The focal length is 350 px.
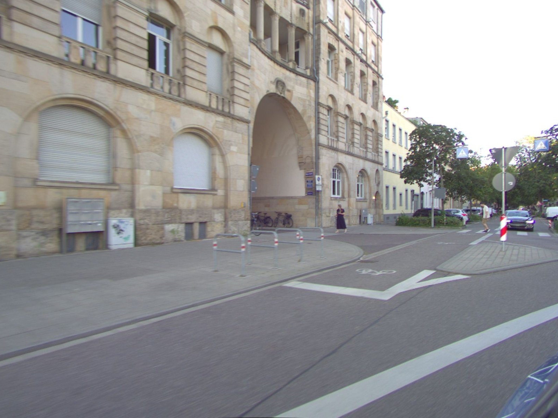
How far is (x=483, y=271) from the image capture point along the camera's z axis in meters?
7.71

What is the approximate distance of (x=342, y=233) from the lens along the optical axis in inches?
757

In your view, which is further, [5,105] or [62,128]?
[62,128]

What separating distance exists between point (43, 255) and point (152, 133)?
527cm

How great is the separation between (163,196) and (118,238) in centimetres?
255

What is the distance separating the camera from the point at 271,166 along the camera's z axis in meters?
25.2

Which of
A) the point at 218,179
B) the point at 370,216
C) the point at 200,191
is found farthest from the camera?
the point at 370,216

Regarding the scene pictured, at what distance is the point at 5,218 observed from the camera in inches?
340

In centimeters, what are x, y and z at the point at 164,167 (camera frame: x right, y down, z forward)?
(-441, -152, 1306)

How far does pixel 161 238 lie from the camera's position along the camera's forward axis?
12.7m

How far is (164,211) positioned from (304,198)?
12.4 meters

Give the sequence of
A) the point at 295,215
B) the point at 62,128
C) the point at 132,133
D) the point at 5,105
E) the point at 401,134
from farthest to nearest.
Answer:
the point at 401,134
the point at 295,215
the point at 132,133
the point at 62,128
the point at 5,105

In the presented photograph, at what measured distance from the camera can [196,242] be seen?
42.4 feet

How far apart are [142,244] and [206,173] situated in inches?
179

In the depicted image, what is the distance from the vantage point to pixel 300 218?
23.8 meters

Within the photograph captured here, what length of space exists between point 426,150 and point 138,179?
24.1m

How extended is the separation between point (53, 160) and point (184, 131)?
530 cm

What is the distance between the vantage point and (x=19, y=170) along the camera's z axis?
911cm

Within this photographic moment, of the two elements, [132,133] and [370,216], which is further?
[370,216]

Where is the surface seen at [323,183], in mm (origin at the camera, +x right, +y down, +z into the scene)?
(3006, -1696, 23484)

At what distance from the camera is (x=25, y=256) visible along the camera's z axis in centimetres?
918

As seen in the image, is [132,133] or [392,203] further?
[392,203]

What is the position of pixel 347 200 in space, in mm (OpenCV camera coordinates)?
(5322, -666, 27227)
